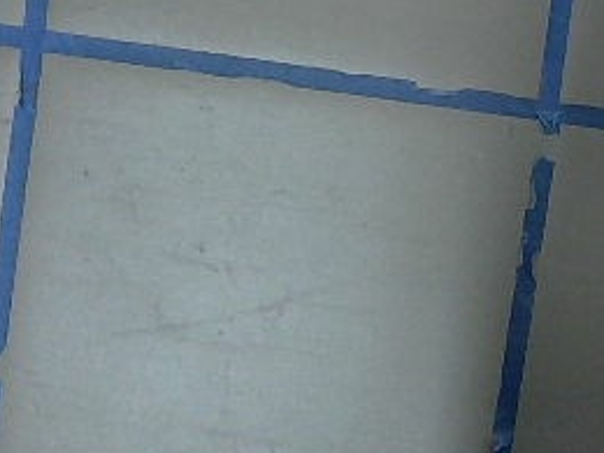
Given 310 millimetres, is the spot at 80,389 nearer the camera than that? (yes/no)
No
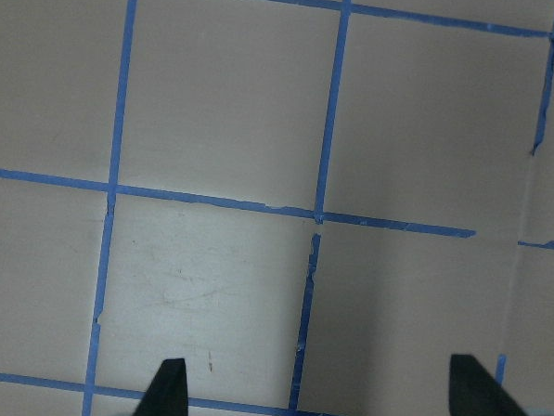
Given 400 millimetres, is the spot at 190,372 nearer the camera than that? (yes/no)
No
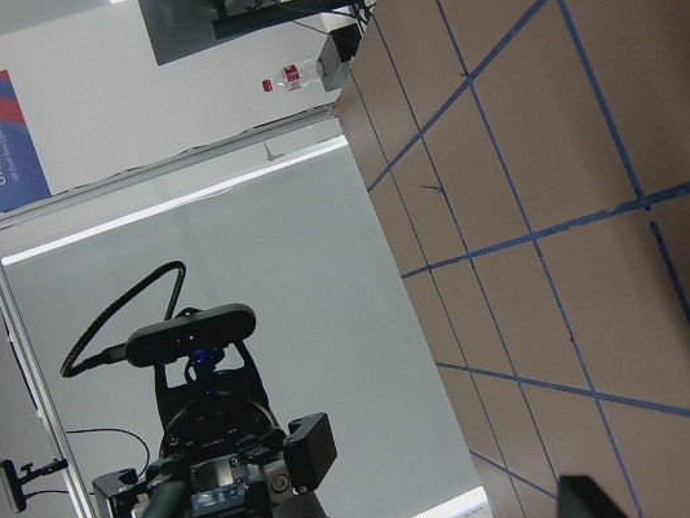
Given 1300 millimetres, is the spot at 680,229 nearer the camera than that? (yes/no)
Yes
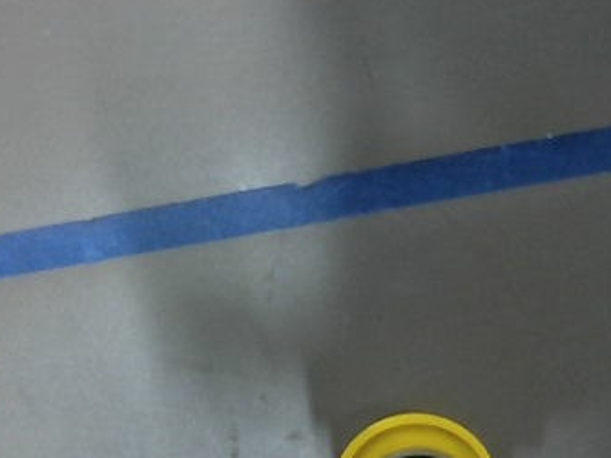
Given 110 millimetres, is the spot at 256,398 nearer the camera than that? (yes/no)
No
